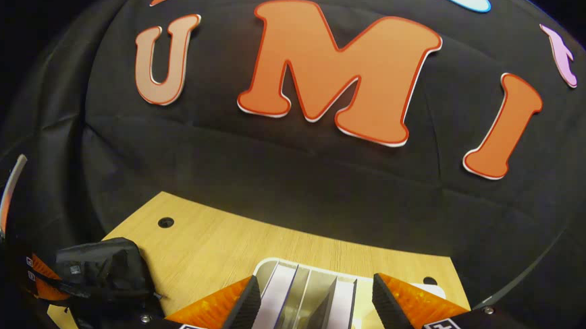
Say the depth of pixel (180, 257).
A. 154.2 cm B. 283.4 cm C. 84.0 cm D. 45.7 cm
D

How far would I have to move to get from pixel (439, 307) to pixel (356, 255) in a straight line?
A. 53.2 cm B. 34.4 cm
A

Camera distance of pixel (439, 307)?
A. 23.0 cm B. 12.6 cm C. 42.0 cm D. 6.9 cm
D

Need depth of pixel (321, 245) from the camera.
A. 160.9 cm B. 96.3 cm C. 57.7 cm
C

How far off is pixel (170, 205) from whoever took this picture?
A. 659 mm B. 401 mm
A

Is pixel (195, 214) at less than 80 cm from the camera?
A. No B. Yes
B

